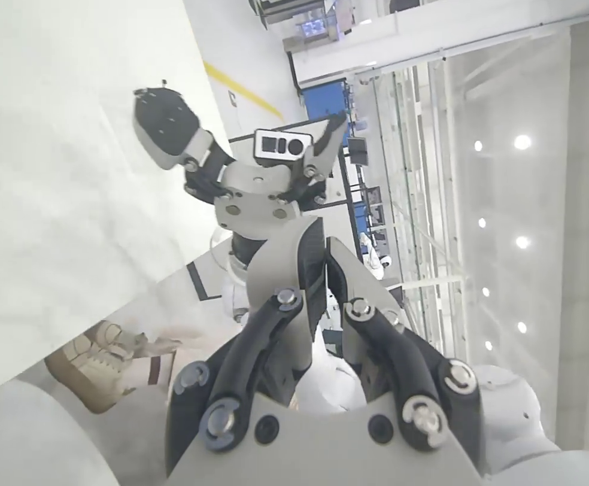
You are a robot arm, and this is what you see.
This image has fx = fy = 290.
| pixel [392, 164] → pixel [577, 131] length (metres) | 2.71 |
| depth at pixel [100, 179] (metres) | 0.30 |
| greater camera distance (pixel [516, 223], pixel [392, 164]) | pixel [392, 164] |
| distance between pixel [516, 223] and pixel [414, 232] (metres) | 1.80 |
